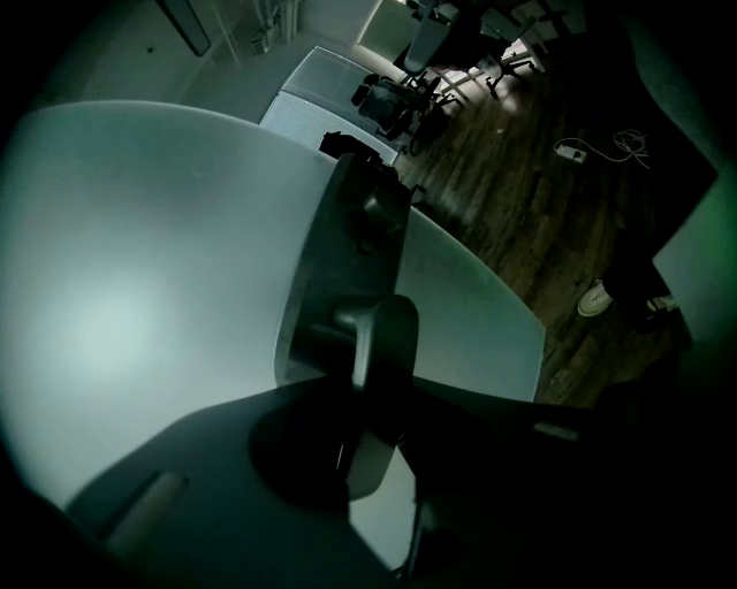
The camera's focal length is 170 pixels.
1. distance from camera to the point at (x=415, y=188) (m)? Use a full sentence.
In camera coordinates, the point at (x=415, y=188) has a depth of 1.800 m.
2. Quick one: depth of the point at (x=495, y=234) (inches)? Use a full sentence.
The camera sees the point at (x=495, y=234) at a depth of 37.5 in.
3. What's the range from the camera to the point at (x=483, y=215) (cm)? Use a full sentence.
Looking through the camera, the point at (x=483, y=215) is about 105.6 cm away.
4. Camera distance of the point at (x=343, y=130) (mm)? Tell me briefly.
The point at (x=343, y=130) is at a depth of 2255 mm.
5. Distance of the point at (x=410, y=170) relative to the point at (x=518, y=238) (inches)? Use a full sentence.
The segment joining the point at (x=518, y=238) and the point at (x=410, y=170) has a length of 77.3 in.
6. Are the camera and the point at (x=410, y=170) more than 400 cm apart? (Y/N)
N.
